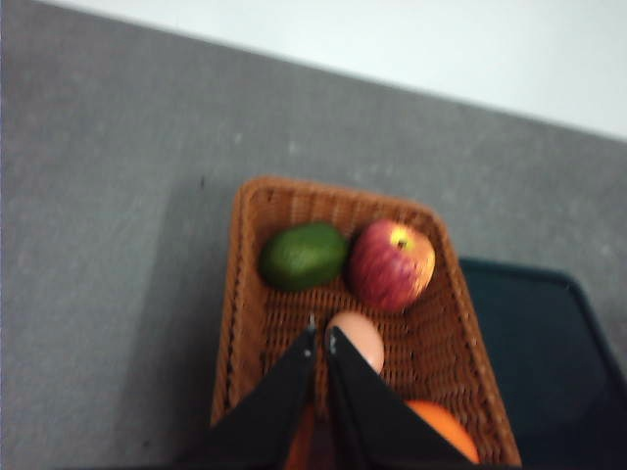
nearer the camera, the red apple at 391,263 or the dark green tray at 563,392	red apple
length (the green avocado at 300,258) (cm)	8
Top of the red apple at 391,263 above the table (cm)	8
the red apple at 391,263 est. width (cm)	7
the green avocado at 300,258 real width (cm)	5
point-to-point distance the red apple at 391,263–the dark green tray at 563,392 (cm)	22
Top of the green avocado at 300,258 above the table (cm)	7
